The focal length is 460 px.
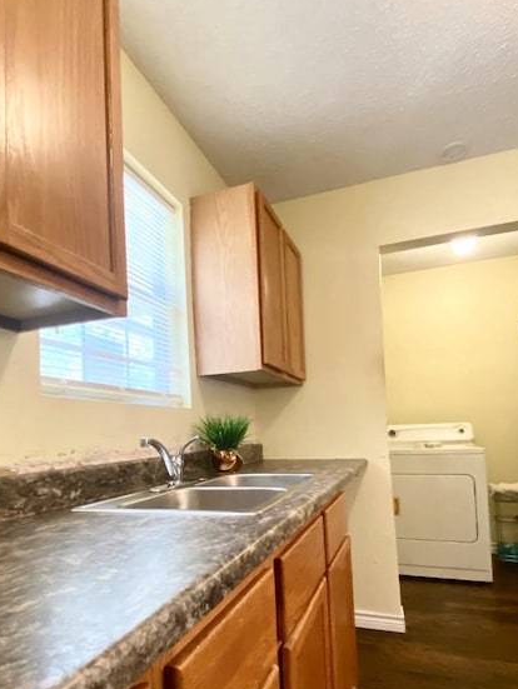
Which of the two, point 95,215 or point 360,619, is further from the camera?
point 360,619

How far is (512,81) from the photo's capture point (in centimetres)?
214

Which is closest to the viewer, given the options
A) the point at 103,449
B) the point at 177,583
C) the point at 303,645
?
the point at 177,583

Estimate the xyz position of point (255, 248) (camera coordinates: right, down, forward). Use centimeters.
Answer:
(-2, -41, 215)

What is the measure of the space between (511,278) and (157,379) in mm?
3326

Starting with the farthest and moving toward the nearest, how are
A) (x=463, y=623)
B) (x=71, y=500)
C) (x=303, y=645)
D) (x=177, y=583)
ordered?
(x=463, y=623) > (x=71, y=500) > (x=303, y=645) > (x=177, y=583)

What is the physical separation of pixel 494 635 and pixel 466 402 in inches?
82.8

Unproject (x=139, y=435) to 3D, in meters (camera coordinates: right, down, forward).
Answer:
(-0.44, 0.34, 1.62)

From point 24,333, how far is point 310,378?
185 cm

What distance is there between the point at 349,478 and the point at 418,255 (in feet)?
8.65

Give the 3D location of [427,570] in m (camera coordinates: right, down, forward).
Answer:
(1.18, 1.60, 3.02)

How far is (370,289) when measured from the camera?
276 cm

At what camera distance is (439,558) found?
9.86 ft

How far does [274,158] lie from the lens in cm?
259

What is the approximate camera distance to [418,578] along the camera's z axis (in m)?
3.03

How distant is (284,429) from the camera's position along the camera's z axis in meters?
2.77

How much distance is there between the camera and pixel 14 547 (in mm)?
722

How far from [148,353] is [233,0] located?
1216 mm

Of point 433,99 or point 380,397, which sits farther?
point 380,397

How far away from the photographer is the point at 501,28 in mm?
1878

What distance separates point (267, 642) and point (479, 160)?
8.83ft

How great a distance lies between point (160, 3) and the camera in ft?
5.57

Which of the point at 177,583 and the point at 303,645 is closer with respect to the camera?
the point at 177,583
